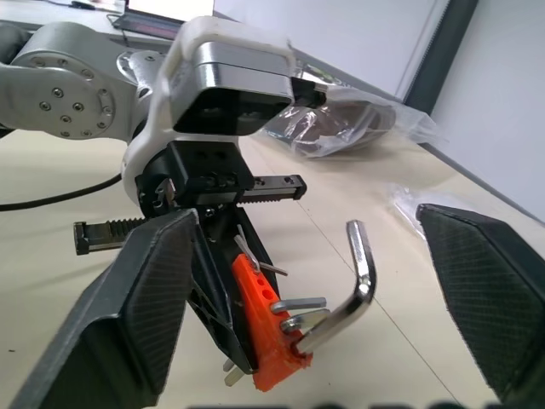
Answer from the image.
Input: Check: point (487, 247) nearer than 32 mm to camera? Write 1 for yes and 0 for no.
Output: 0
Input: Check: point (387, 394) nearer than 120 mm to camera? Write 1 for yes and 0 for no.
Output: 0
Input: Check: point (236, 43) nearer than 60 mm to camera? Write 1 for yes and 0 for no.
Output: 0
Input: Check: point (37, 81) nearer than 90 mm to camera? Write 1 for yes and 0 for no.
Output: 0
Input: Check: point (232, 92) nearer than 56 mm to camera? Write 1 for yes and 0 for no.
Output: 0
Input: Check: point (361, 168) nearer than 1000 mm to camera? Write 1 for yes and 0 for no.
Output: 1
